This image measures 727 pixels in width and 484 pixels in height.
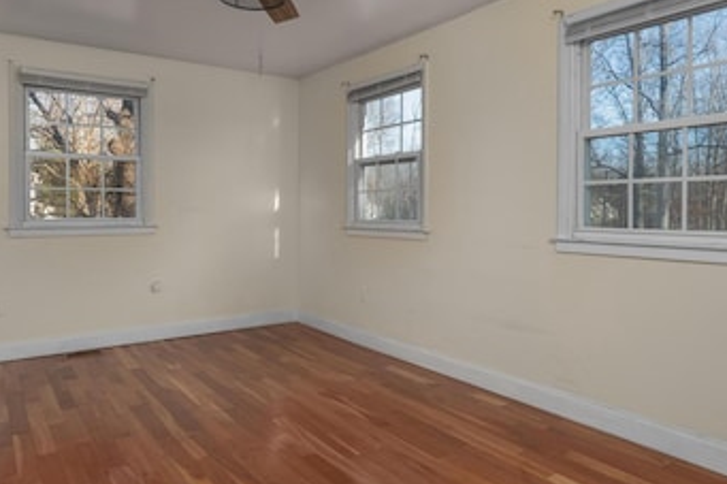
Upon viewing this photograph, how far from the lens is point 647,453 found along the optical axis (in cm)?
274

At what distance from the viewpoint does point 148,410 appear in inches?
130

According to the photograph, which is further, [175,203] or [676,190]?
[175,203]

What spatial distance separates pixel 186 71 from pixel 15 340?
265 centimetres

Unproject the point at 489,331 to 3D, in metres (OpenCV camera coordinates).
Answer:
(0.83, 0.58, 3.64)

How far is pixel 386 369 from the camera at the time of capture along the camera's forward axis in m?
4.10

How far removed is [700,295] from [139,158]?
4359mm

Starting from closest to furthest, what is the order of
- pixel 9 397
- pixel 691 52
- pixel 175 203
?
pixel 691 52 → pixel 9 397 → pixel 175 203

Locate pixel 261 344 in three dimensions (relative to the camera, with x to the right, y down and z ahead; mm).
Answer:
(-887, 872, 4808)

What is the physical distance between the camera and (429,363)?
4.12 meters

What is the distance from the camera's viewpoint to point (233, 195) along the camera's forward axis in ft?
17.5

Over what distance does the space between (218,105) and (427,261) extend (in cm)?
258

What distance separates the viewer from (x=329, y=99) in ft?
17.0

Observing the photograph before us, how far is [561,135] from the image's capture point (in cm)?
311

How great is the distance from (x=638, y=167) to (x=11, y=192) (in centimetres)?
443

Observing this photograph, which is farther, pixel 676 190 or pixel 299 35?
pixel 299 35

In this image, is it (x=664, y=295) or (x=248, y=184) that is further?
(x=248, y=184)

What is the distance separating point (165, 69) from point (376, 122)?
6.48ft

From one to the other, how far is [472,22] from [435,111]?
0.67 meters

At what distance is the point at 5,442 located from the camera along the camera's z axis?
113 inches

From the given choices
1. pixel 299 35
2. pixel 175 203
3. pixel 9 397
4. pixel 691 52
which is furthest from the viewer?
pixel 175 203

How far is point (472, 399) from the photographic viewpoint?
3.48 meters

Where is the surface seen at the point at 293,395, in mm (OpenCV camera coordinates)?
(-446, 964, 3541)
